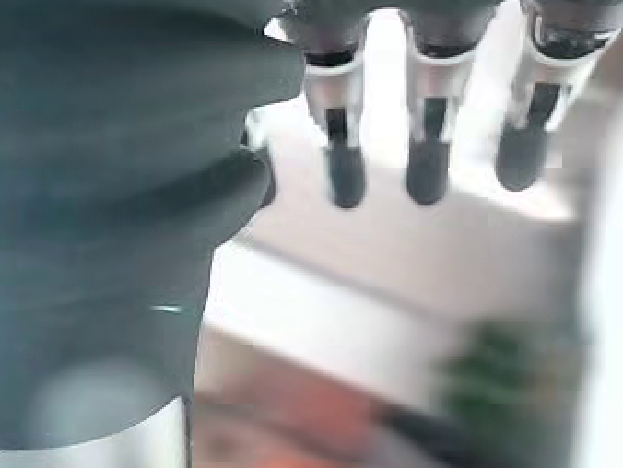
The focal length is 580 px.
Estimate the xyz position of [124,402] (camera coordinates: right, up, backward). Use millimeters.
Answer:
(-22, -20, -69)

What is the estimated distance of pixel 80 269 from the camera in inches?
2.36

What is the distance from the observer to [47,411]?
6.6 centimetres

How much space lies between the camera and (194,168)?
0.063 metres

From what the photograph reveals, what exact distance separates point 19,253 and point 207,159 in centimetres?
2.0

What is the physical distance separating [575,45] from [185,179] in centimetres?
8.8

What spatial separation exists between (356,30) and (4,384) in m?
0.080

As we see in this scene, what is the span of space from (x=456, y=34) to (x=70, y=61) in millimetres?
78

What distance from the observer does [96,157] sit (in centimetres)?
5.6

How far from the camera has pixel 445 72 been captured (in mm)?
137

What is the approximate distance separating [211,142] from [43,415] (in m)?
0.036

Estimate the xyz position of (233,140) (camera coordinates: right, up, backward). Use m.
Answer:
(-0.008, 0.010, -0.066)

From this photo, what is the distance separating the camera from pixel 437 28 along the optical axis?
0.109 metres

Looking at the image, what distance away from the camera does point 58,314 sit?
61 mm

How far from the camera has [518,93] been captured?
150 mm

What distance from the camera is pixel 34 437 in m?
0.067

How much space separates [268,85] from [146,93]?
0.016 meters

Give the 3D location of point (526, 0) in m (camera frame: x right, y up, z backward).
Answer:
(0.037, 0.039, -0.107)
